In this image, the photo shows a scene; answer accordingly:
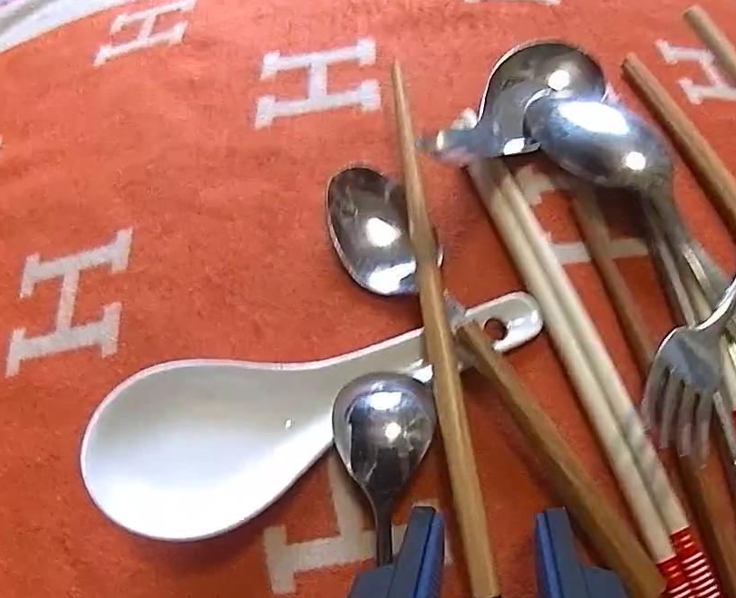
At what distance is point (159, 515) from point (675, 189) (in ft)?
0.621

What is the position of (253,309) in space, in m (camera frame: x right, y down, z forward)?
(-0.034, 0.002, 0.161)

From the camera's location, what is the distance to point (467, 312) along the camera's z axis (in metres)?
0.152

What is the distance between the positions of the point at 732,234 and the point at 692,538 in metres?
0.111

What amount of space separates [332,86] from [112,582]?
18.1 centimetres

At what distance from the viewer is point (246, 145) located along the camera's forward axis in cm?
19.2

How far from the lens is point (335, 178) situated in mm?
168

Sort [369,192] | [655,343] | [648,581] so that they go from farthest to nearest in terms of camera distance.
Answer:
[369,192] → [655,343] → [648,581]

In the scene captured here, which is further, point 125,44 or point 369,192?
point 125,44

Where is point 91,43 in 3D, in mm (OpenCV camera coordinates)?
(-147, -132, 240)

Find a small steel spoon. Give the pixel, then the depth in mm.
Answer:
[385,433], 132 mm

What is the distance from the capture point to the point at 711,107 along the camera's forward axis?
197 mm

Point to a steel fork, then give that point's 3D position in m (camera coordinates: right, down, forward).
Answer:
[696, 365], at (0.090, 0.017, 0.134)

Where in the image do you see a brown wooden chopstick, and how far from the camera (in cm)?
(456, 401), 13.4 cm

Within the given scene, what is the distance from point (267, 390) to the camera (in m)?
0.139

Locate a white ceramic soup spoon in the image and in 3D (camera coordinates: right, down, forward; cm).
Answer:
(207,451), at (-4.0, 3.5, 12.8)

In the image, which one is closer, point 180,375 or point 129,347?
point 180,375

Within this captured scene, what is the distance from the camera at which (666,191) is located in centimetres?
15.8

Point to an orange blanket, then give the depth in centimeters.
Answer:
[53, 184], 19.4 centimeters

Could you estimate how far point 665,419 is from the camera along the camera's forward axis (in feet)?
0.433

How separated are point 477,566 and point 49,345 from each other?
0.146m

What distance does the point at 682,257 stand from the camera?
0.154 meters
